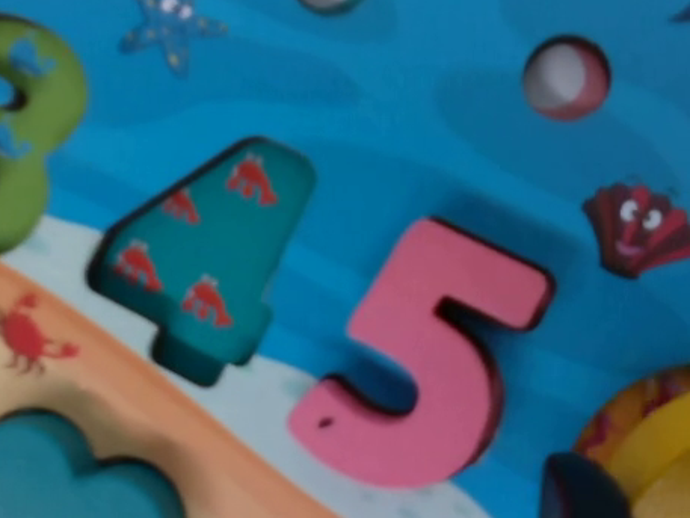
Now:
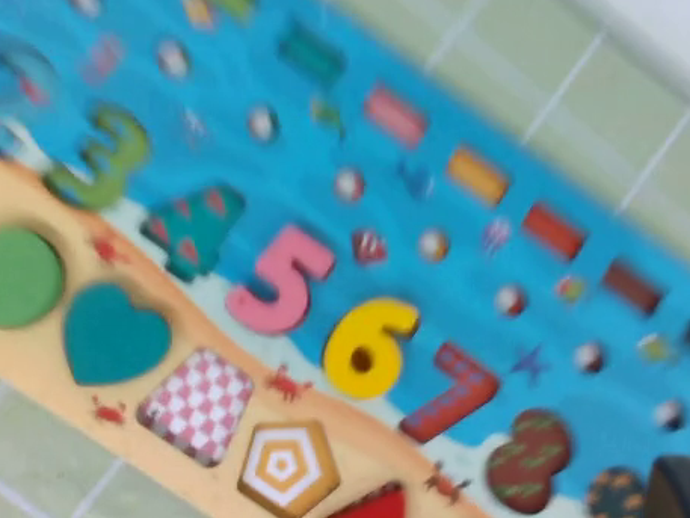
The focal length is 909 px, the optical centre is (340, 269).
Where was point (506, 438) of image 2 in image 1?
out of view
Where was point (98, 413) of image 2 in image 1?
out of view
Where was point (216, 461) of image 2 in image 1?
out of view
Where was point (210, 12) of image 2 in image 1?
out of view
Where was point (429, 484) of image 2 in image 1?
out of view
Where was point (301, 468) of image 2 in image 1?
out of view
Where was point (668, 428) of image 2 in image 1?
out of view
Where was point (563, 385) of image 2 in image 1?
out of view
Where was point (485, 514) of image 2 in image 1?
out of view
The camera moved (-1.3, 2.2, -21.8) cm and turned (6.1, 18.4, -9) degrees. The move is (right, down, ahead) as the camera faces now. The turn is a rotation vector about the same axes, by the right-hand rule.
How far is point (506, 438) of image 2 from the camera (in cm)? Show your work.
In image 1: out of view, so can't triangulate
Depth ≈ 36.4 cm
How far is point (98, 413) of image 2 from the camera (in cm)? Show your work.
In image 1: out of view, so can't triangulate
Depth ≈ 33.9 cm
